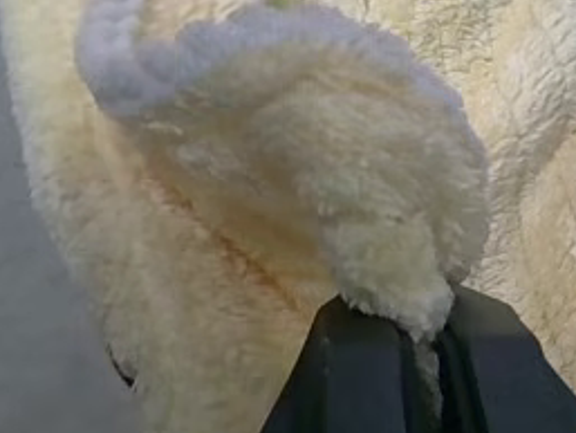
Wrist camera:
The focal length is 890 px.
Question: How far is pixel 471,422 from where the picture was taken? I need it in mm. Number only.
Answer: 70

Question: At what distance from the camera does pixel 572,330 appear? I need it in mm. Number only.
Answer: 128

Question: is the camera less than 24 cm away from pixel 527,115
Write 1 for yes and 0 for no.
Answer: 1

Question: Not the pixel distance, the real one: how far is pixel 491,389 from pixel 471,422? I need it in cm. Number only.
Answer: 0.3

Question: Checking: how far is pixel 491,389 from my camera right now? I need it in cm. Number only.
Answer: 7.1

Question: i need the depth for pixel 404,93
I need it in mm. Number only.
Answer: 84

